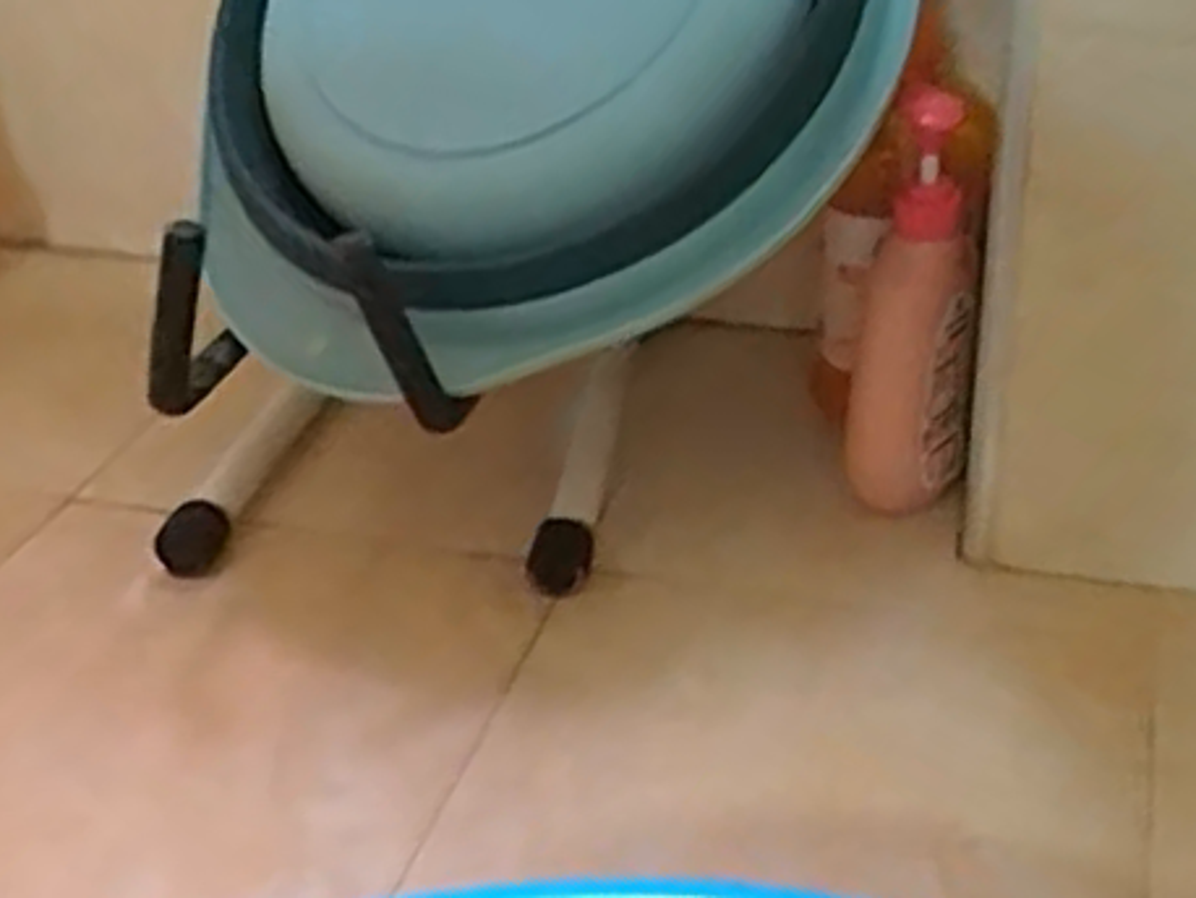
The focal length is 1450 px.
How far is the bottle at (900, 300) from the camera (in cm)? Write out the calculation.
Opposite edges: (928, 85), (898, 513)
True size ≈ 23.2 cm
Size in the image = √((928 - 898)² + (513 - 85)²) = 429 px
Depth = focal length · true size / size in the image = 1450 · 23.2 / 429 = 78.4 cm
